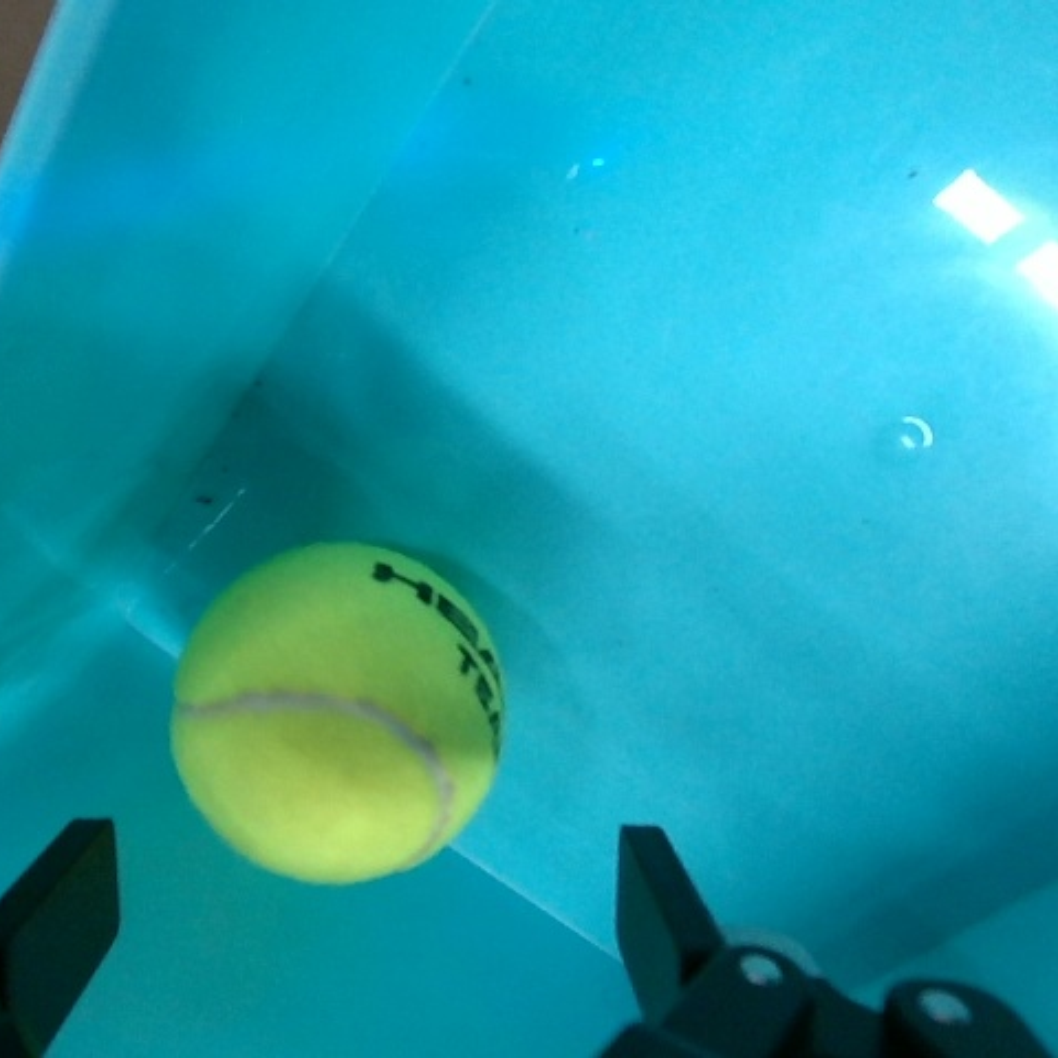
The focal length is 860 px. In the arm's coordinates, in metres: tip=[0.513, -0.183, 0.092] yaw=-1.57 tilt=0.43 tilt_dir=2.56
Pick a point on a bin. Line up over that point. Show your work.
Bin: at (51, 400)
Spot straight below the gripper: (382, 821)
Offset right in the picture ~ -0.031 m
Offset up in the picture ~ 0.094 m
Picture right, in the arm's axes = (cos(yaw), sin(yaw)) = (cos(-1.57), sin(-1.57)) = (0.001, -1.000)
Picture up, in the arm's axes = (-sin(yaw), cos(yaw)) = (1.000, 0.001)
Move = offset right * picture right + offset up * picture up = -0.031 * (0.001, -1.000) + 0.094 * (1.000, 0.001) = (0.094, 0.031) m
Target = tip + move = (0.513, -0.183) + (0.094, 0.031) = (0.607, -0.152) m
Length of the move = sqrt(0.094**2 + 0.031**2) = 0.099 m
Lined up before moving (within 0.02 m)? 0.099 >= 0.02, so no
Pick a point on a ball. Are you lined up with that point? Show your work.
Ball: at (338, 708)
Spot straight below the gripper: (382, 821)
Offset right in the picture ~ -0.009 m
Offset up in the picture ~ 0.022 m
Picture right, in the arm's axes = (cos(yaw), sin(yaw)) = (cos(-1.57), sin(-1.57)) = (0.001, -1.000)
Picture up, in the arm's axes = (-sin(yaw), cos(yaw)) = (1.000, 0.001)
Move = offset right * picture right + offset up * picture up = -0.009 * (0.001, -1.000) + 0.022 * (1.000, 0.001) = (0.022, 0.009) m
Target = tip + move = (0.513, -0.183) + (0.022, 0.009) = (0.535, -0.174) m
Length of the move = sqrt(0.022**2 + 0.009**2) = 0.024 m
Lined up (within 0.02 m)? 0.024 >= 0.02, so no
